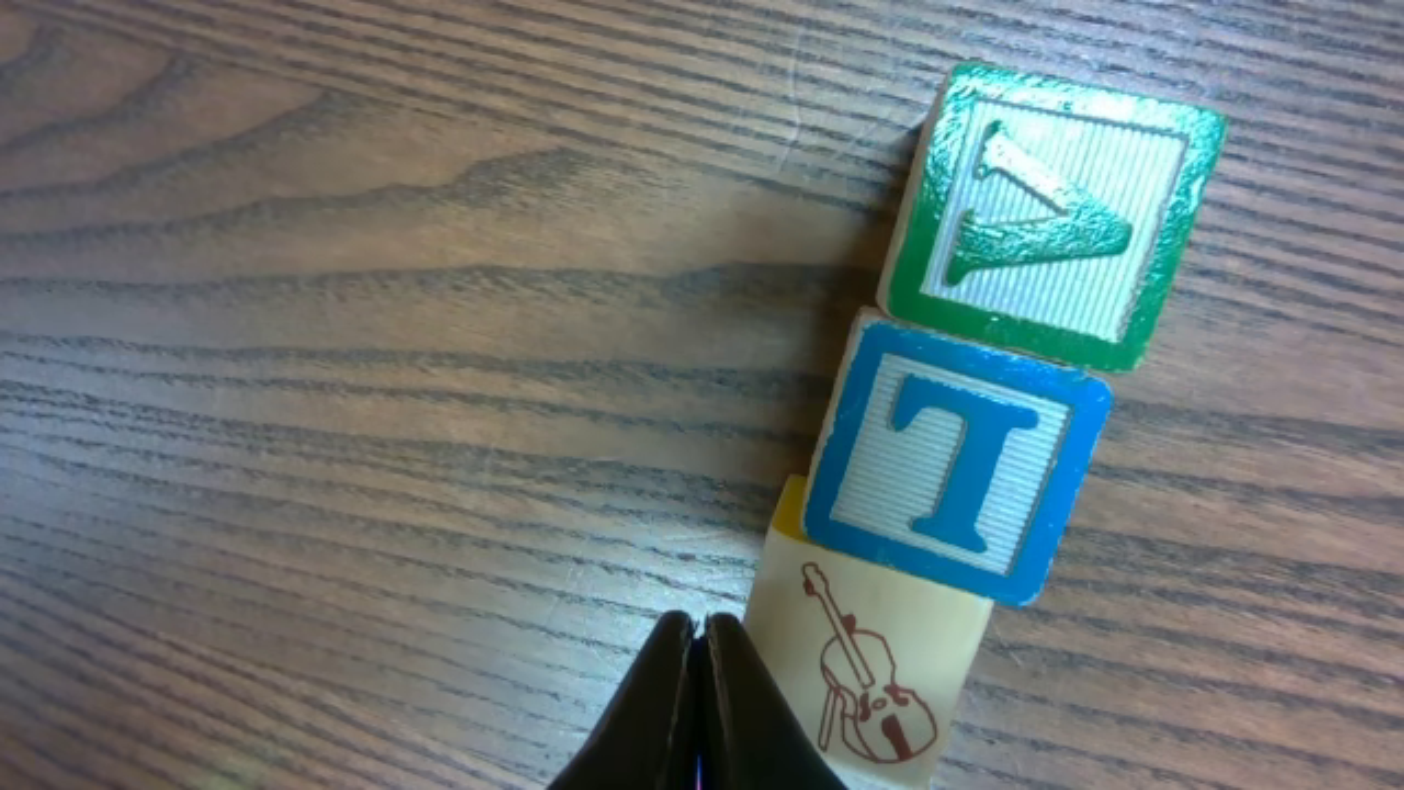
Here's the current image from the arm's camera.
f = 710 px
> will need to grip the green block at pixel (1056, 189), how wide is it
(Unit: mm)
30 millimetres
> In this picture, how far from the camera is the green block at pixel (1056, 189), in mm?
78 millimetres
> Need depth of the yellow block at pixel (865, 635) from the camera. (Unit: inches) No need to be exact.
4 inches
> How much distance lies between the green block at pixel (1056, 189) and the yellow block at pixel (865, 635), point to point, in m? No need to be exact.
0.06 metres
